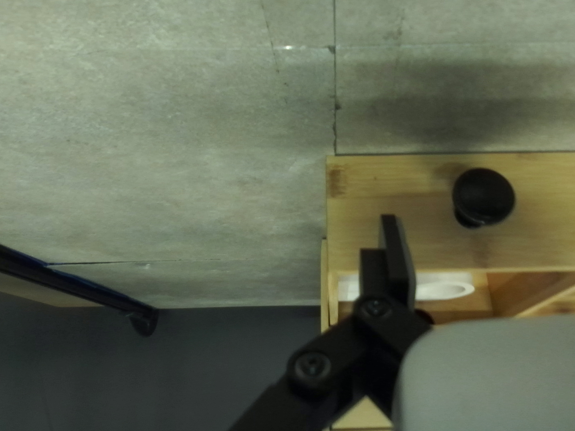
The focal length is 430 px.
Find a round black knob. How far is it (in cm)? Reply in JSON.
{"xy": [484, 196], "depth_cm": 20.6}
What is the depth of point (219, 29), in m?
0.159
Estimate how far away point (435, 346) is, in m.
0.077
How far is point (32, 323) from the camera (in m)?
0.753
